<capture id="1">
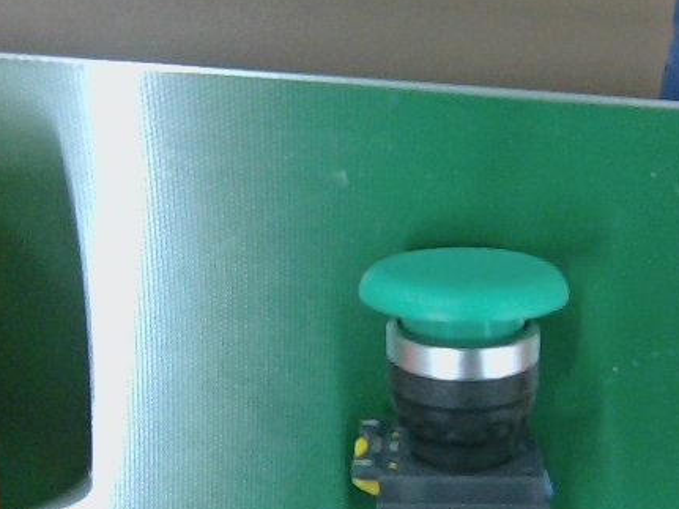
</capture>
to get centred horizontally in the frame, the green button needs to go left.
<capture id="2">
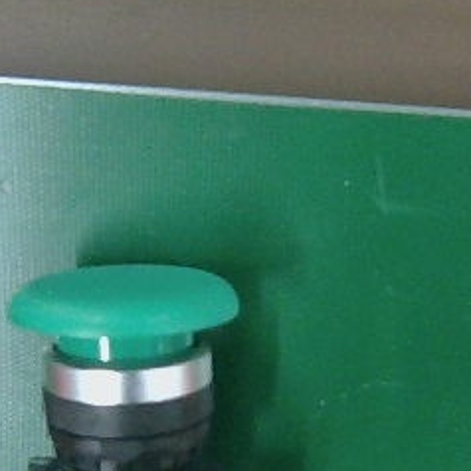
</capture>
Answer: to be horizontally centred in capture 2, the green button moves right.
